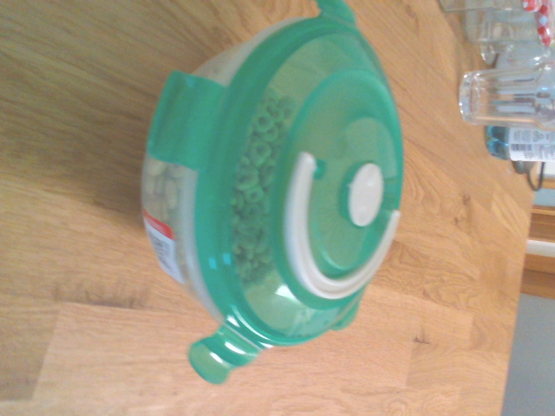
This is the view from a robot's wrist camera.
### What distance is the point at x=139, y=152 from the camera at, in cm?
29.5 centimeters

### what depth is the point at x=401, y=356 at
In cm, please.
58.2 centimeters

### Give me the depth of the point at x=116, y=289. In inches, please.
11.4 inches

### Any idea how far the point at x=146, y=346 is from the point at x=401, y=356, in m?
0.355 meters

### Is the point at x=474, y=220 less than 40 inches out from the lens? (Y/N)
Y

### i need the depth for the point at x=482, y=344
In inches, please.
31.1 inches

